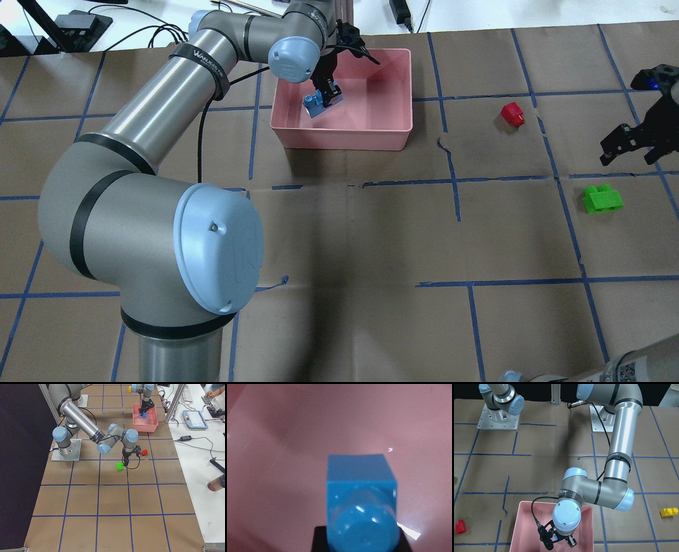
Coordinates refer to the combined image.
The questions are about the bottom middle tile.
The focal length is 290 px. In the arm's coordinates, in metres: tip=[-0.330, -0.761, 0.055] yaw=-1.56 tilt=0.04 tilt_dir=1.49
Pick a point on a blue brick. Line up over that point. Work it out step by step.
Blue brick: pixel (360, 499)
Going straight down, the gripper lands at: (361, 541)
Error right in the picture ≈ -0.001 m
Error up in the picture ≈ 0.033 m
Picture right, in the arm's axes = (cos(yaw), sin(yaw)) = (cos(-1.56), sin(-1.56)) = (0.011, -1.000)
Picture up, in the arm's axes = (-sin(yaw), cos(yaw)) = (1.000, 0.011)
Move = error right · picture right + error up · picture up = -0.001 · (0.011, -1.000) + 0.033 · (1.000, 0.011) = (0.033, 0.001) m
New position = tip + move = (-0.330, -0.761) + (0.033, 0.001) = (-0.297, -0.760) m
Length of the move = √(0.033² + 0.001²) = 0.033 m
Lined up before moving (within 0.02 m)? 0.033 ≥ 0.02, so no
